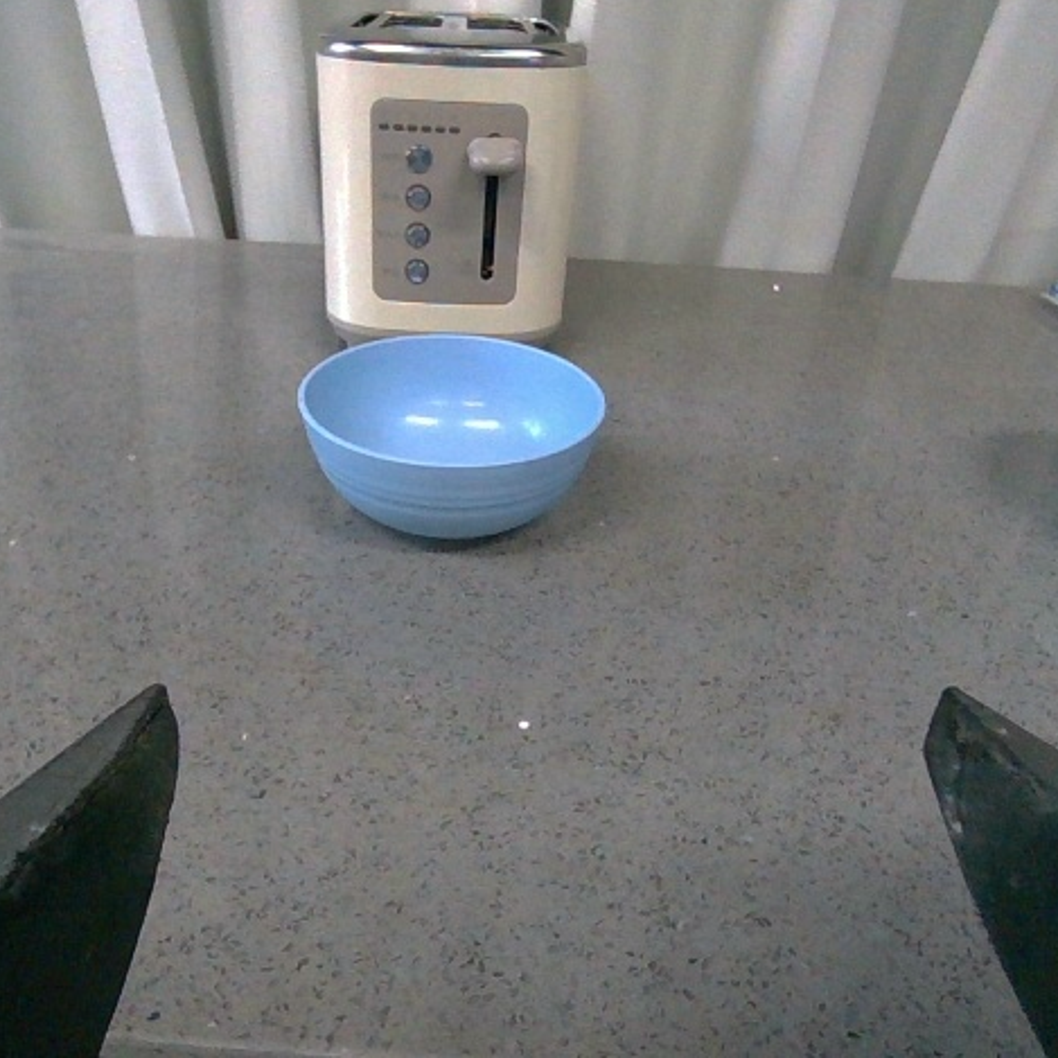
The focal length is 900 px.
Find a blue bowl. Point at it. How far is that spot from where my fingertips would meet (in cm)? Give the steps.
Where the fingertips would meet: at (538, 719), depth ≈ 10.2 cm
Blue bowl: at (452, 436), depth ≈ 45.6 cm
Forward = object depth − fingertip depth = 45.6 − 10.2 = 35.4 cm
Right of the fingertips ≈ -1.2 cm
Down from the fingertips ≈ -6.9 cm
Distance = √(forward² + right² + down²) = √(35.4² + (-1.2)² + (-6.9)²) = 36.1 cm
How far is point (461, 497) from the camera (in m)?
0.355
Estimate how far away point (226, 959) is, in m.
0.232
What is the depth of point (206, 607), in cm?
35.5
